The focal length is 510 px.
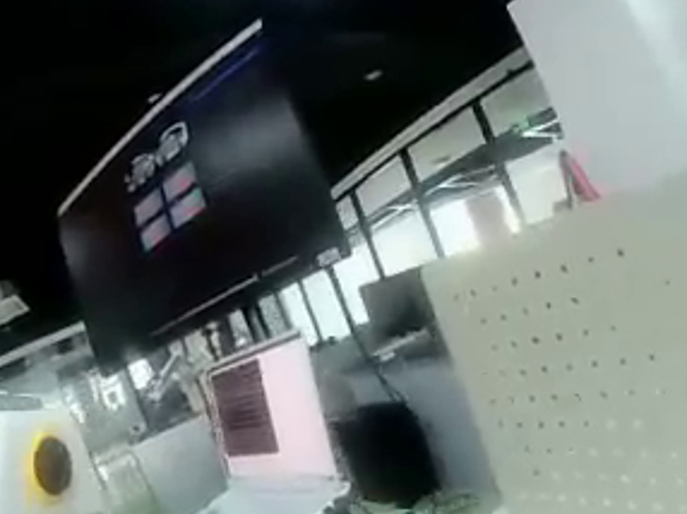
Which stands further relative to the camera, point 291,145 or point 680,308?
point 291,145

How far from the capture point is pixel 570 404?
368mm

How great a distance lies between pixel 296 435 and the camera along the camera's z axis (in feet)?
2.483

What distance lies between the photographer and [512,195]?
3.977 metres

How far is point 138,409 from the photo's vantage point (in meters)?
5.232

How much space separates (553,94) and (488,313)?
8.857 feet

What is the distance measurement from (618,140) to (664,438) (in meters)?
2.549

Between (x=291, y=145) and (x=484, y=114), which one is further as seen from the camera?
(x=484, y=114)

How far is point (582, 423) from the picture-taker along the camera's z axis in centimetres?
36.1

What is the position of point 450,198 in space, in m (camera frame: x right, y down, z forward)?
(0.971, -0.558, 4.626)

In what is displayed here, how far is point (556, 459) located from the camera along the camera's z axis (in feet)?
1.294

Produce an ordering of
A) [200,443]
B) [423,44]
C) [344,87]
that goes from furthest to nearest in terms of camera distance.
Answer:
[200,443]
[344,87]
[423,44]

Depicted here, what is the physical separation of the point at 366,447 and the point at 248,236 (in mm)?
2235

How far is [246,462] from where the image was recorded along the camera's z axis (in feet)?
2.823

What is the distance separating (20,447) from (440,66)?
3.858 meters

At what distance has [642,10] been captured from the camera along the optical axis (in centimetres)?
215.8

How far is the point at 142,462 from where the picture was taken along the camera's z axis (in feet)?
12.332

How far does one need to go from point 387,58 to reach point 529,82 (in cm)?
112.7

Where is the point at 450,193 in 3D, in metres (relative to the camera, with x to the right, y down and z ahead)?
(0.968, -0.602, 4.617)

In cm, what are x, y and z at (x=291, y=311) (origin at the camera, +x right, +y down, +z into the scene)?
(-70.2, 71.8, 686.7)

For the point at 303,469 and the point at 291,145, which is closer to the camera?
the point at 291,145

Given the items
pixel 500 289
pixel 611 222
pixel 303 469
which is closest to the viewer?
pixel 611 222

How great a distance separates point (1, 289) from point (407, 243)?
15.015 feet
